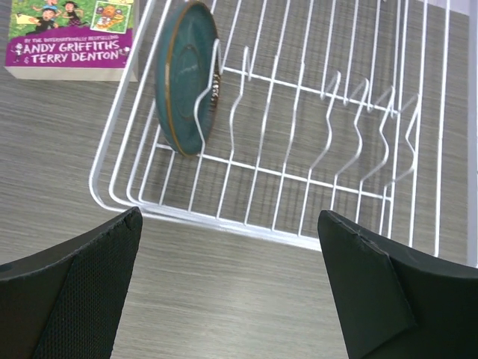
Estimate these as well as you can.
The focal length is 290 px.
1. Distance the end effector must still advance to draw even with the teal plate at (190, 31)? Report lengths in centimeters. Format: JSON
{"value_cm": 18.8}
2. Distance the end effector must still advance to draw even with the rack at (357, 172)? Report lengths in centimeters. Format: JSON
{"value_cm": 15.4}
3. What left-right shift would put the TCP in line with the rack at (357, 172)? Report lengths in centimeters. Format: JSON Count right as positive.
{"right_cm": 14.8}
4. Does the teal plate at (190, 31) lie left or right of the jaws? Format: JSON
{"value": "left"}
